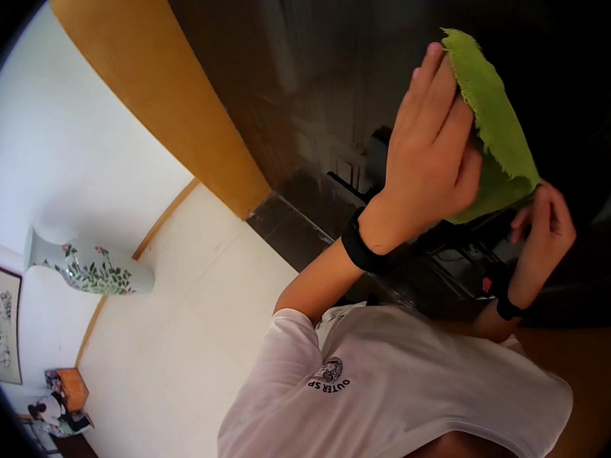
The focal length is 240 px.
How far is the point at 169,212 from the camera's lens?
2.077 meters

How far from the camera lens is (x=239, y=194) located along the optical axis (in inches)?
60.77

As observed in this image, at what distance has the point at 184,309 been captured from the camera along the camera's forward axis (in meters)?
1.827

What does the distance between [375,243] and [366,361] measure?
145mm

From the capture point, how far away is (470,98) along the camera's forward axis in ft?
0.368

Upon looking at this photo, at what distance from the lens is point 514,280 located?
21.3cm

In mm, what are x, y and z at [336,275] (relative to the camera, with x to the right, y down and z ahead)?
(37, 57, 279)

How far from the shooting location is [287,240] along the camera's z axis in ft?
5.668

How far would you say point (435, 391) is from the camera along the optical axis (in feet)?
0.524

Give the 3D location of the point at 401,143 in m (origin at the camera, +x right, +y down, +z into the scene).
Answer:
(0.079, -0.071, 0.174)

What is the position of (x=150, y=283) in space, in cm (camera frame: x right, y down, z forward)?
(-143.7, 48.9, 177.3)

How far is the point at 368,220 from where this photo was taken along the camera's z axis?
0.784 ft

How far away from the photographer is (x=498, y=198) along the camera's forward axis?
19.7 centimetres

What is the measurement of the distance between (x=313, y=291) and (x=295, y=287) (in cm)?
4.0
